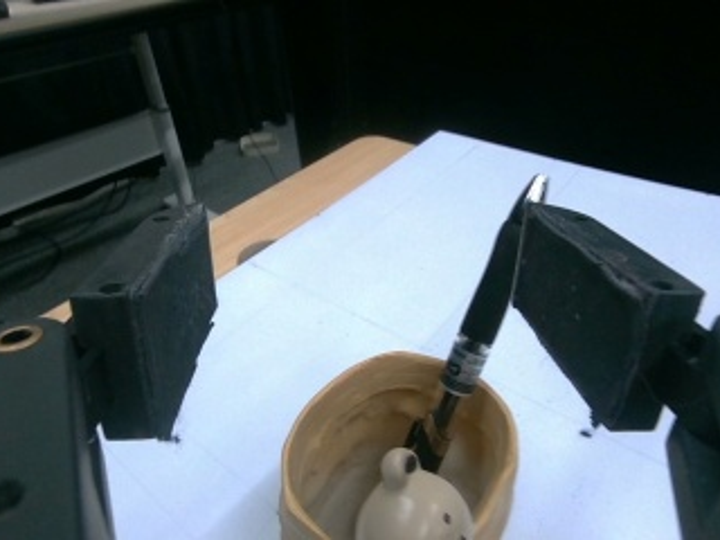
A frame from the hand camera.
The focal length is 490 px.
In the comparison between the spot at (714,448) and the cup located at (329,426), the closer to the camera is the spot at (714,448).
The spot at (475,82) sits 36.2 inches from the camera.
Relative to the camera, the spot at (302,61) sits at a depth of 50.6 inches.
The spot at (165,464) has a depth from the camera of 9.0 inches.
The camera sees the spot at (511,131) at a depth of 35.3 inches.
